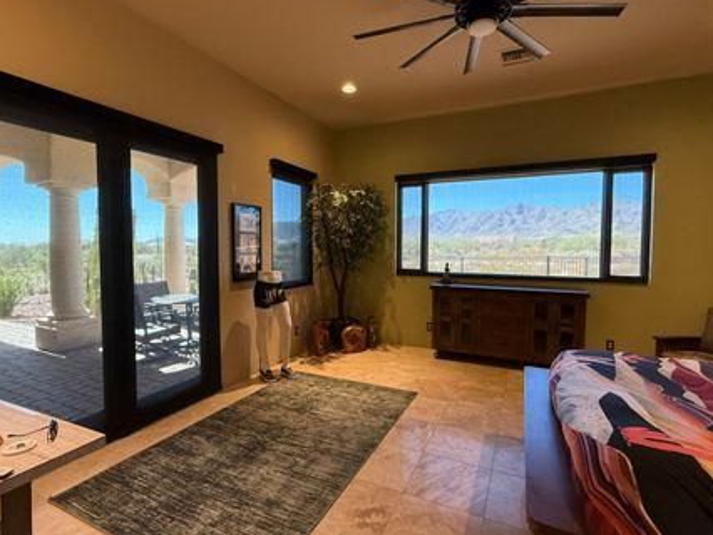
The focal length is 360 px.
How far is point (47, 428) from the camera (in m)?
1.366
